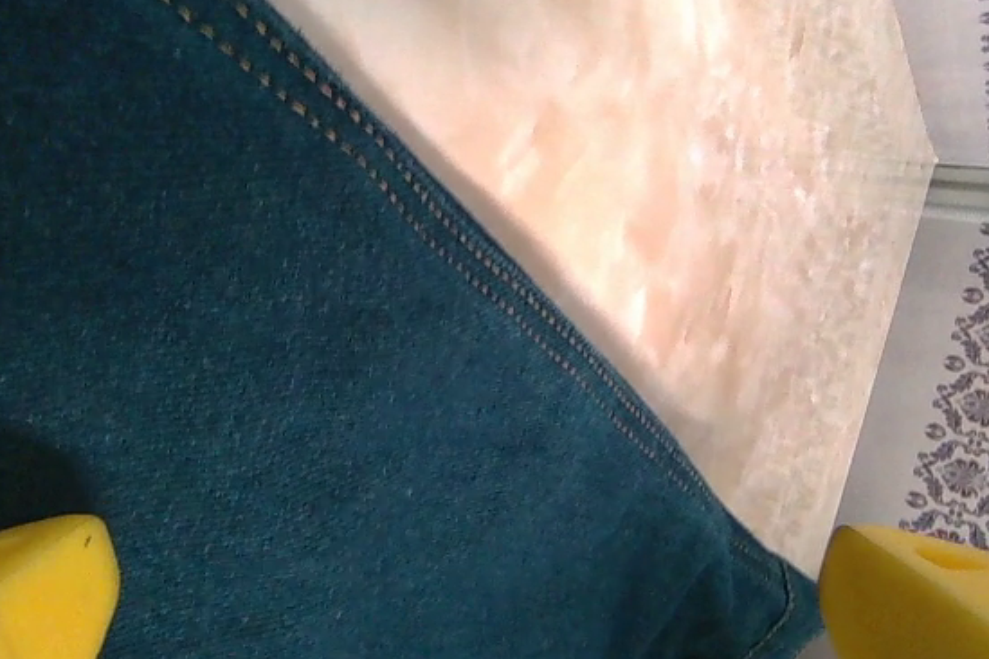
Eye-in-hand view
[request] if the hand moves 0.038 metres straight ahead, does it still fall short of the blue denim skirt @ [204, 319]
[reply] no
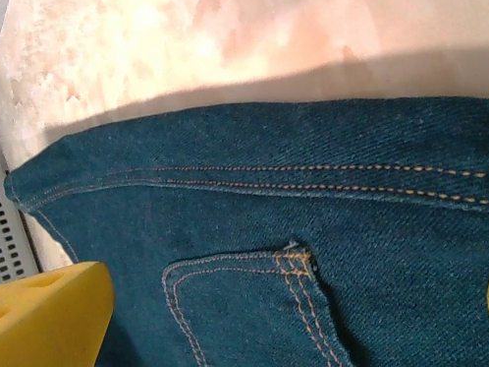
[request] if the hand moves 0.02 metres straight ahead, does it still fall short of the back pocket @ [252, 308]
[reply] yes
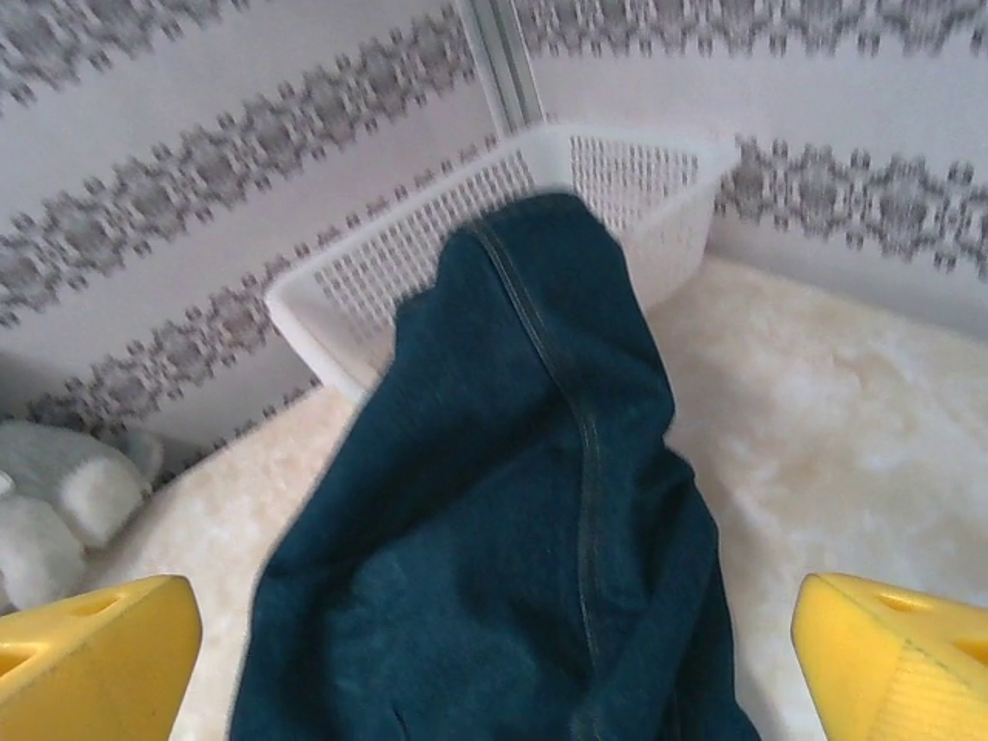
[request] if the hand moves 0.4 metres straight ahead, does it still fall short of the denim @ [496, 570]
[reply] no
